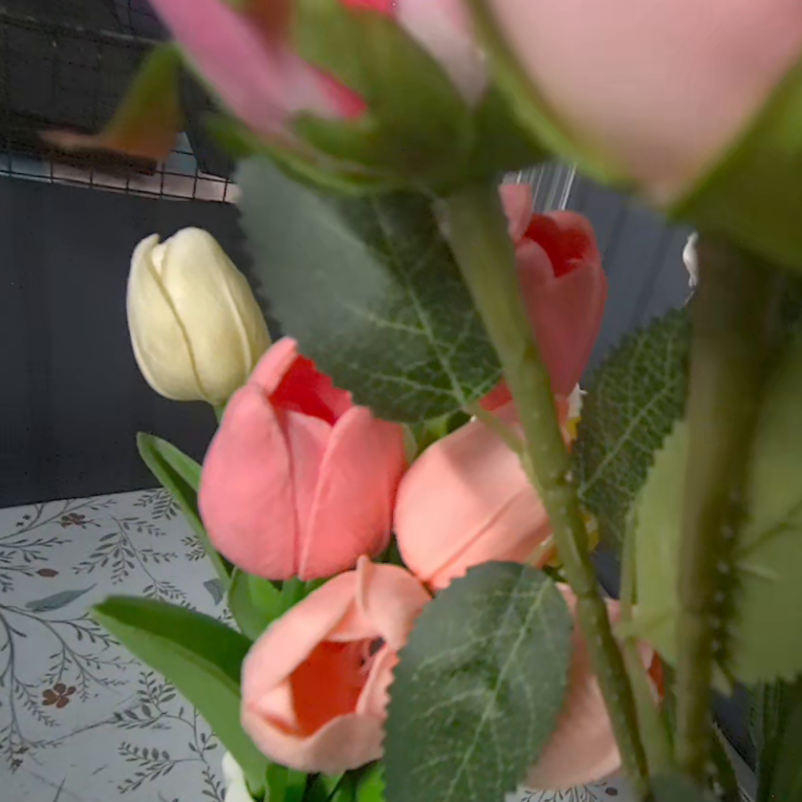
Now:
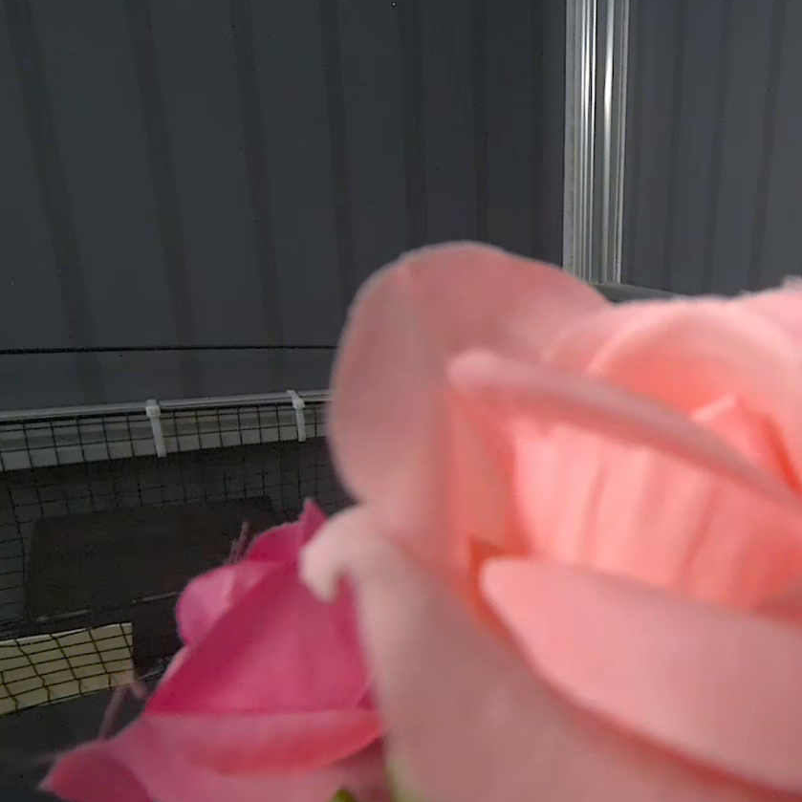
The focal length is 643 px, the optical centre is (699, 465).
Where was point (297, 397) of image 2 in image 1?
out of view
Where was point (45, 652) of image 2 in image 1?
out of view
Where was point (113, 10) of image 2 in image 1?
out of view
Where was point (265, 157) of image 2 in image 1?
out of view
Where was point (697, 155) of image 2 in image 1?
out of view
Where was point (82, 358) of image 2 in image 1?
out of view
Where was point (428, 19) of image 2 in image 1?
out of view
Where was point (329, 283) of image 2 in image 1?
out of view
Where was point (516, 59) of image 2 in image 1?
out of view
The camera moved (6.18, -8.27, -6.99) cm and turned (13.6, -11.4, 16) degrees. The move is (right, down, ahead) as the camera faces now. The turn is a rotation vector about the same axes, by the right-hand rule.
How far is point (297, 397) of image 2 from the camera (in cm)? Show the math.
Match in image 1: out of view, so can't triangulate
Estimated depth ≈ 51.7 cm
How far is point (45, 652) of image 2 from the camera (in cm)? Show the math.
Match in image 1: out of view, so can't triangulate
Estimated depth ≈ 33.8 cm
